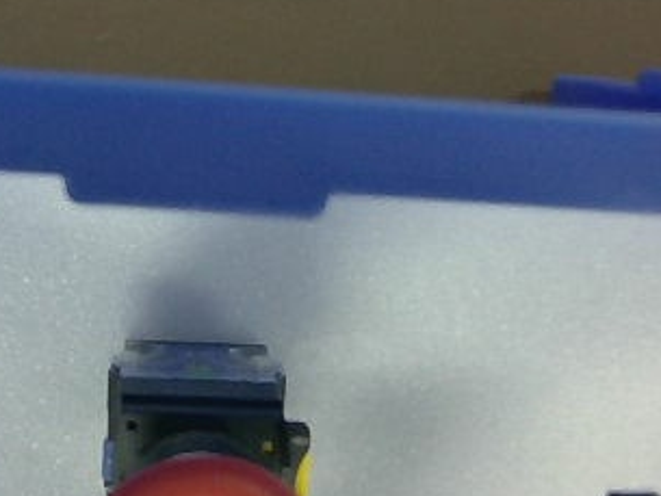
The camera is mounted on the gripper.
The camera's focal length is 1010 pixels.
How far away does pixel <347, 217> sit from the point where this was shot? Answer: about 24.8 cm
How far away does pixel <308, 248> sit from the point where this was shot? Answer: about 24.9 cm
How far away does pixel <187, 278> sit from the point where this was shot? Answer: about 24.7 cm
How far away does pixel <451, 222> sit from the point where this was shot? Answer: about 25.2 cm
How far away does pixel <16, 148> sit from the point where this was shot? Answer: about 11.0 cm
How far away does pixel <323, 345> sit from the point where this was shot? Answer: about 25.4 cm
